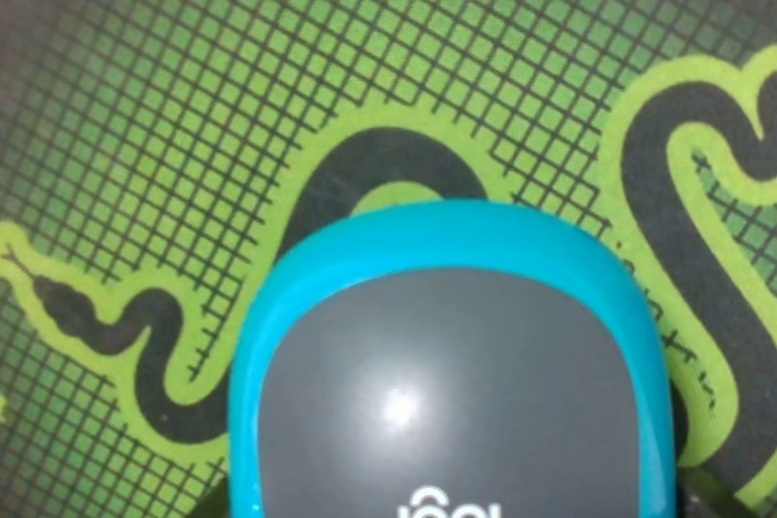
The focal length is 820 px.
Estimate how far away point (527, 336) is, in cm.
9.9
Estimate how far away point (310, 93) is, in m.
0.137
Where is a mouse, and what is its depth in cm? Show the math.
Pixel: (455, 483)
Opposite edges: (230, 424), (671, 424)
Apparent size = 671 - 230 = 441 px
True size ~ 5.5 cm
Distance = focal length * true size / apparent size = 820 * 5.5 / 441 = 10.2 cm
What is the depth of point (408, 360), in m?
0.098
